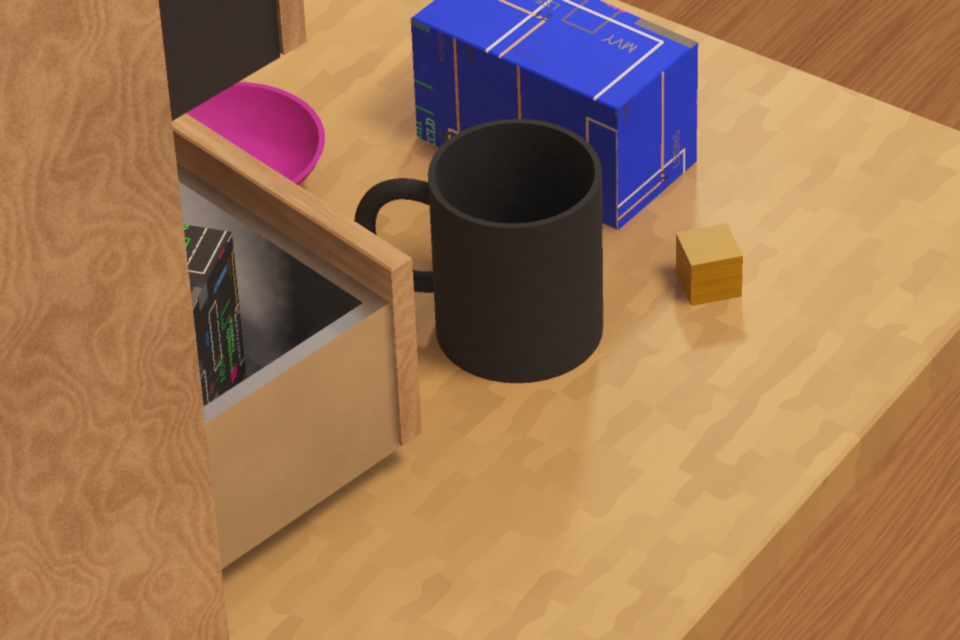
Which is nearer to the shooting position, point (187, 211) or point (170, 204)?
point (170, 204)

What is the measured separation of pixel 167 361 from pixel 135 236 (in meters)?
0.068

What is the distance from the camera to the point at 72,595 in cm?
139.2

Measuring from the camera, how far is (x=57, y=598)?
1.386 metres

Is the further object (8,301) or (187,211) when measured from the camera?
(187,211)

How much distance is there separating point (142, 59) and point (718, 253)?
428mm

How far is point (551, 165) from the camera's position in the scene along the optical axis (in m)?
1.610

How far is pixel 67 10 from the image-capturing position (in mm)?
1235

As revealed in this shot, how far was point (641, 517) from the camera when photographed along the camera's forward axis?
153.5 cm

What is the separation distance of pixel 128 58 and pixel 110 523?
0.211m

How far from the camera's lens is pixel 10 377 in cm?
130.4

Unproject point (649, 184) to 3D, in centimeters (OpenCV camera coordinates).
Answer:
(8.1, -6.5, 168.9)

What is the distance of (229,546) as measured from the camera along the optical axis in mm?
1494

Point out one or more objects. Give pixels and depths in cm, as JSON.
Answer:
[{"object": "box", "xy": [564, 84], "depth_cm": 164.9}]

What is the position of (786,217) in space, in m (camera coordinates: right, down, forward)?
(0.146, -0.049, 1.686)

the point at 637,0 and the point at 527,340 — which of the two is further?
the point at 637,0

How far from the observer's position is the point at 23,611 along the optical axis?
1374mm
